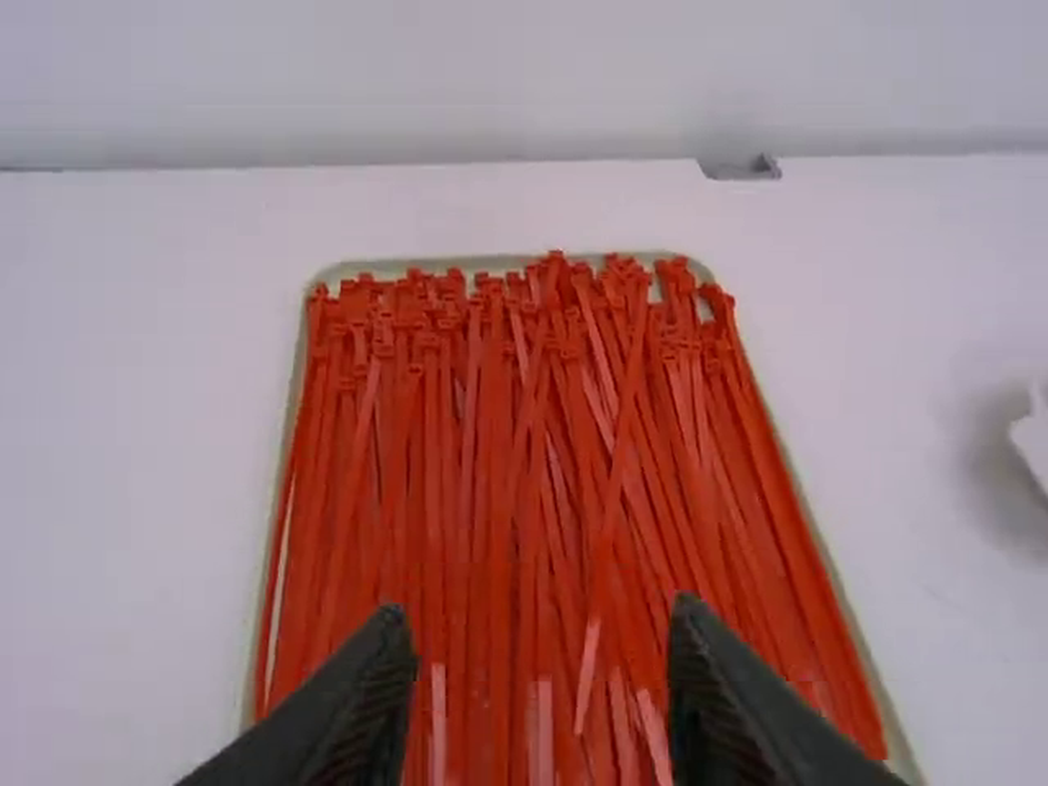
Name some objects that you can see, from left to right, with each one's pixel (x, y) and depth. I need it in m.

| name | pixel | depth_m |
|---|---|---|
| red zip tie | [303, 549] | 0.288 |
| red zip tie | [831, 637] | 0.279 |

